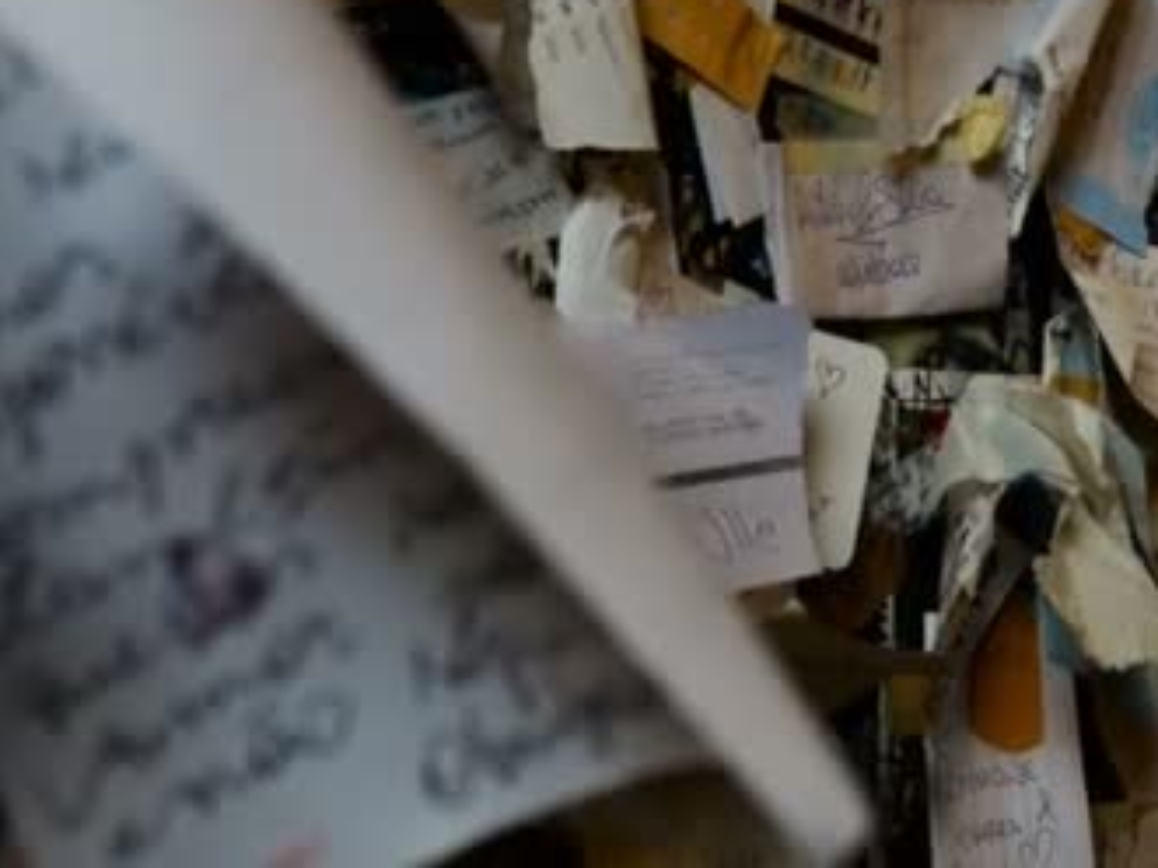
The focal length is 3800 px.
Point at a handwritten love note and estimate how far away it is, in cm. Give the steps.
Location: (725, 432)
Edges: (687, 320), (778, 579)
Size in the image = sqrt((778 - 687)^2 + (579 - 320)^2) = 275 px
True size ≈ 6.4 cm
Distance from the camera = focal length * true size / size in the image = 3800 * 6.4 / 275 = 88.4 cm
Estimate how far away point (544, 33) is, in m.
0.891
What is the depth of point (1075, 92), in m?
1.017
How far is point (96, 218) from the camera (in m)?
0.554
